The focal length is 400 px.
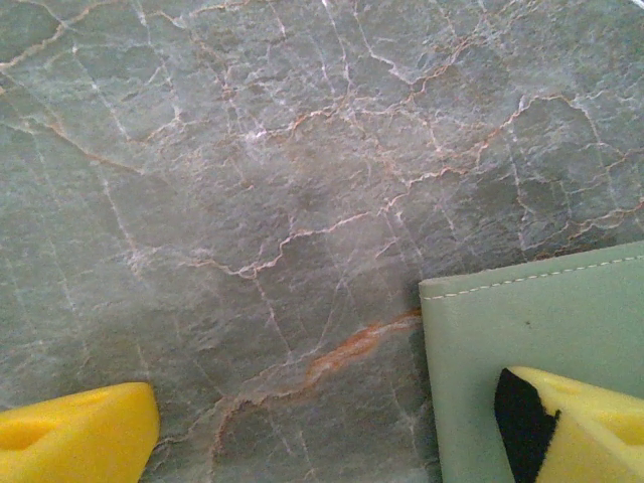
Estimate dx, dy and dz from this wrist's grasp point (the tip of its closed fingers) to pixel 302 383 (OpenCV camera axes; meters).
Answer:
(-0.005, 0.000, 0.005)

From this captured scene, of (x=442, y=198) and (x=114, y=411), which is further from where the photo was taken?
(x=442, y=198)

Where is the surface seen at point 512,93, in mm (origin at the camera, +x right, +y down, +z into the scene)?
(51, -39, 102)

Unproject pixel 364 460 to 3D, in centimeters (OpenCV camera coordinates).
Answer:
(1.2, 5.6, 10.1)

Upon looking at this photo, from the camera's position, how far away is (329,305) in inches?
3.86

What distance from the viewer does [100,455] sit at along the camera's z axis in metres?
0.07

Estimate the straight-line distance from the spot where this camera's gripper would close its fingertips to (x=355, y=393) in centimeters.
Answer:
1.1

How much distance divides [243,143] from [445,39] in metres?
0.06

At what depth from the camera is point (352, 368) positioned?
3.92 inches

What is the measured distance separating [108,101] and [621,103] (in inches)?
5.15

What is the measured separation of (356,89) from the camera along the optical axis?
96 mm

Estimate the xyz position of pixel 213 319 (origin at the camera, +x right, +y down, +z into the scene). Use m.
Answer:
(-0.025, 0.018, 0.095)

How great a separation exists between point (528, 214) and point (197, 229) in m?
0.09

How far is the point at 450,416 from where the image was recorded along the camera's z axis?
0.307 ft

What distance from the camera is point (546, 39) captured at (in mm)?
102

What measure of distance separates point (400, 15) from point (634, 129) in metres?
0.07

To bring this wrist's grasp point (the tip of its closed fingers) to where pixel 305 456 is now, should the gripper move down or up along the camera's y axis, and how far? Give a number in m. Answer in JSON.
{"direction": "down", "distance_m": 0.019}

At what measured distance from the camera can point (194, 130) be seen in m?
0.09

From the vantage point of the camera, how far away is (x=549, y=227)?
105 mm

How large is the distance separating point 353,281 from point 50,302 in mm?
71

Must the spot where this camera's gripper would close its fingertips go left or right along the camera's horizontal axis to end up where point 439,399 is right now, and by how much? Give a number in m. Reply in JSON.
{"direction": "right", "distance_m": 0.028}

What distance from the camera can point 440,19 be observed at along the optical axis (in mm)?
98

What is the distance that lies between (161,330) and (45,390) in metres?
0.03
